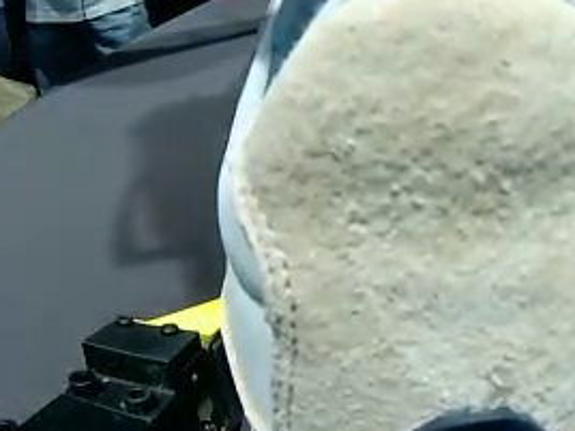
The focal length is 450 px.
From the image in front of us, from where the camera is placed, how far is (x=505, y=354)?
0.05 meters

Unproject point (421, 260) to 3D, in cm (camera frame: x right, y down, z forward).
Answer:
(1.5, 0.5, 5.0)

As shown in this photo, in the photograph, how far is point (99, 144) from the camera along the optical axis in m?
0.30

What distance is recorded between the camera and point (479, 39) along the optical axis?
1.59 inches

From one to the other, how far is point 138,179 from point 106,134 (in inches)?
3.11

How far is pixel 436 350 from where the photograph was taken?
0.05 m

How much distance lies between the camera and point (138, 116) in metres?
0.33

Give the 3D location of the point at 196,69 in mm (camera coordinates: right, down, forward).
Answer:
(-95, -138, 430)

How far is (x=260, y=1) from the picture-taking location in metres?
0.79

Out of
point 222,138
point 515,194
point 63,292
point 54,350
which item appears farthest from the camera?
point 222,138

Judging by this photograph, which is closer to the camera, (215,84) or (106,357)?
(106,357)

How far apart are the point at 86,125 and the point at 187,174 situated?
13.1 centimetres

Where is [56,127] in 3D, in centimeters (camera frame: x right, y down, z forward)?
(-18.9, -5.9, 32.8)

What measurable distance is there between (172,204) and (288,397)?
0.600ft

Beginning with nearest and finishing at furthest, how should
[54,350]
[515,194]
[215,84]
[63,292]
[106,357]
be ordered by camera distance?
[515,194] < [106,357] < [54,350] < [63,292] < [215,84]

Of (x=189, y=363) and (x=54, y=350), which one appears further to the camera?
(x=54, y=350)

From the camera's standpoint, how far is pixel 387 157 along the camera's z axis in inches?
1.88

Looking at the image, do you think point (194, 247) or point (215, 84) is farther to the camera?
point (215, 84)

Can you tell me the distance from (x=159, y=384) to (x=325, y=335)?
3.9 cm

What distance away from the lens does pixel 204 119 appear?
0.32m

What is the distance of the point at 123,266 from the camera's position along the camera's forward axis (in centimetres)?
19.3

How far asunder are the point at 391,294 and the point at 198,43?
20.64 inches

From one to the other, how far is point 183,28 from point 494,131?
0.64 metres
